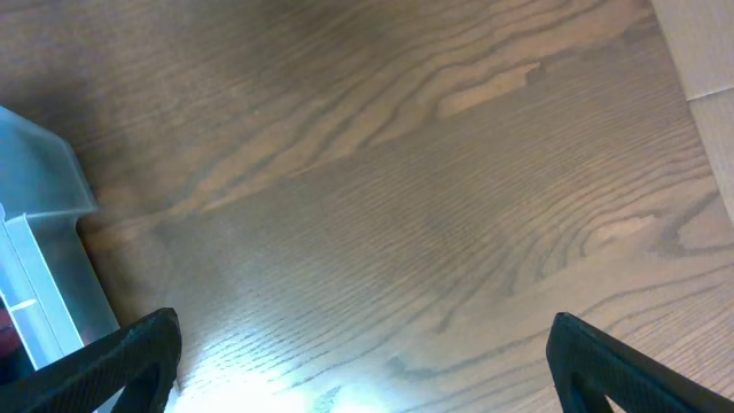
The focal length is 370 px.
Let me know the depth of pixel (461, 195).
0.346 m
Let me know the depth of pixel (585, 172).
0.373 m
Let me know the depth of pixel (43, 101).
0.280 m
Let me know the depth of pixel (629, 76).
0.386 m
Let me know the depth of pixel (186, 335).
0.297 m
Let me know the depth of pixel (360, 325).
0.325 m
